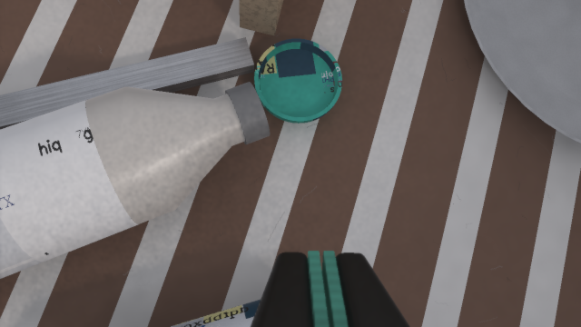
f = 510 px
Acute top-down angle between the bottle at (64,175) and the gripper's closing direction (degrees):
23°
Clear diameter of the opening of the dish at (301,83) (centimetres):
4.7 centimetres
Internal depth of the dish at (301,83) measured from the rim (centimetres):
0.7 centimetres
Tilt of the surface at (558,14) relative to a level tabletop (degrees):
0°
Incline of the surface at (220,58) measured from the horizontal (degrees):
0°
